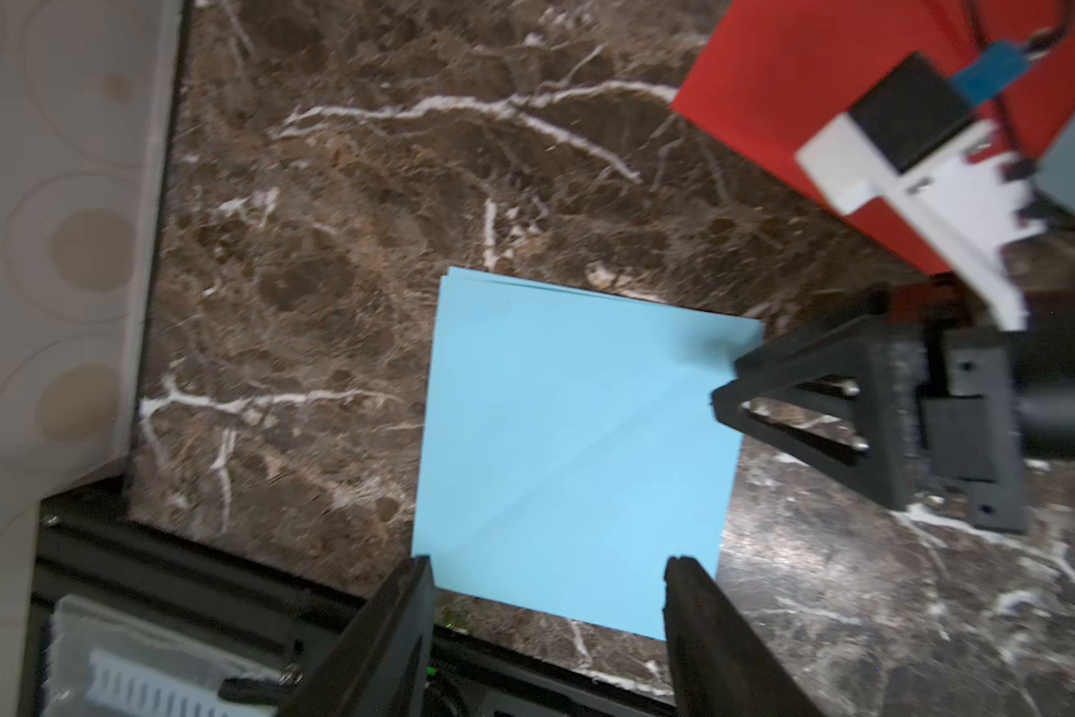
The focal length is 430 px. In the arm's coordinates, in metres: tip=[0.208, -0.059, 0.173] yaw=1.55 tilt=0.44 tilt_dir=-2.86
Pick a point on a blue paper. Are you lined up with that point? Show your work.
Blue paper: pixel (579, 458)
Where the gripper would land: (584, 409)
Gap right in the picture ~ -0.002 m
Gap up in the picture ~ -0.029 m
Picture right, in the arm's axes = (cos(yaw), sin(yaw)) = (cos(1.55), sin(1.55)) = (0.021, 1.000)
Picture up, in the arm's axes = (-sin(yaw), cos(yaw)) = (-1.000, 0.021)
Move = gap right * picture right + gap up * picture up = -0.002 * (0.021, 1.000) + (-0.029) * (-1.000, 0.021) = (0.029, -0.003) m
New position = tip + move = (0.208, -0.059) + (0.029, -0.003) = (0.237, -0.062) m
Length of the move = sqrt(0.029**2 + (-0.003)**2) = 0.029 m
Lined up (within 0.02 m)? 0.029 >= 0.02, so no
